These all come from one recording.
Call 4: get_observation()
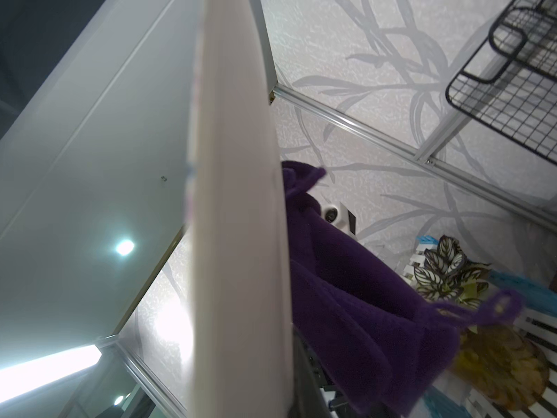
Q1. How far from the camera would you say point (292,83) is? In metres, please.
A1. 0.83 m

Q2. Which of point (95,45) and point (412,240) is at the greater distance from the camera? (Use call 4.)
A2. point (95,45)

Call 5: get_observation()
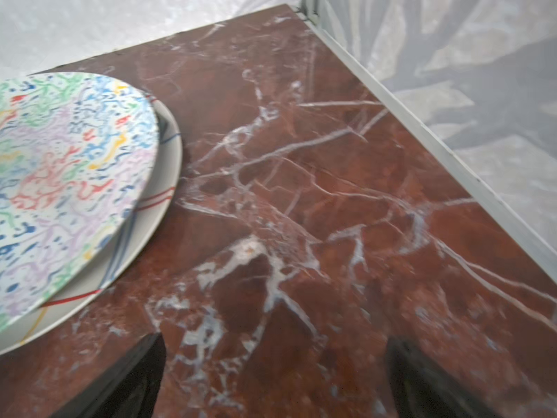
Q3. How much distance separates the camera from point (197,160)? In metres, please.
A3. 0.22 m

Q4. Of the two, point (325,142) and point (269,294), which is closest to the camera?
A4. point (269,294)

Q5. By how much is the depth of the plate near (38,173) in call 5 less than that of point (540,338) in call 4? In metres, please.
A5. 0.32 m

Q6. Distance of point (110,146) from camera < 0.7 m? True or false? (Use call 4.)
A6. false

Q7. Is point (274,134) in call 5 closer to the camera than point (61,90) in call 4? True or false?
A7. true

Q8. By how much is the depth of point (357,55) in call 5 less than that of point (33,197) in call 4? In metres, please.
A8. 0.99 m

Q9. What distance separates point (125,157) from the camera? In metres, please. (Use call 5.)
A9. 0.19 m

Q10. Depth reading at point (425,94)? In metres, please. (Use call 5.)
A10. 0.27 m

